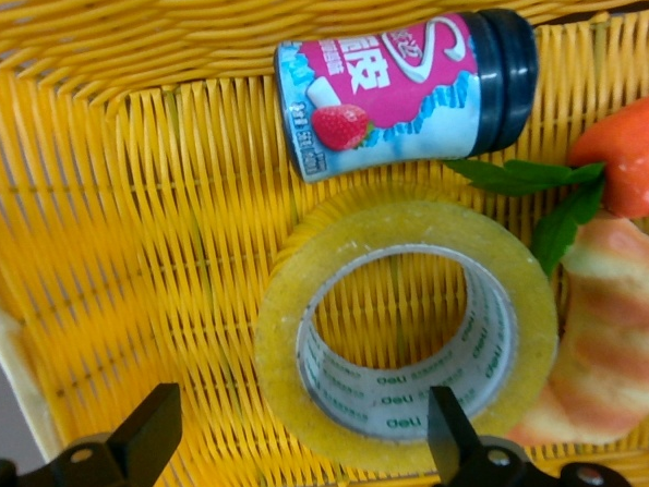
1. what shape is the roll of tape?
a round ring
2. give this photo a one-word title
basketful
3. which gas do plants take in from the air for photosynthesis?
carbon dioxide
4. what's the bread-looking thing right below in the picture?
the red-orange thing with green leaves
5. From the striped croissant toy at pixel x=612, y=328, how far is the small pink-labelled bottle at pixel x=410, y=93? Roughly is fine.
Somewhere around 13 centimeters.
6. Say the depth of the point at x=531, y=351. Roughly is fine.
Maybe 16 centimeters.
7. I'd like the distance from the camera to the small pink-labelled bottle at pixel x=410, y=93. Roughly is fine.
It's about 13 centimeters away.
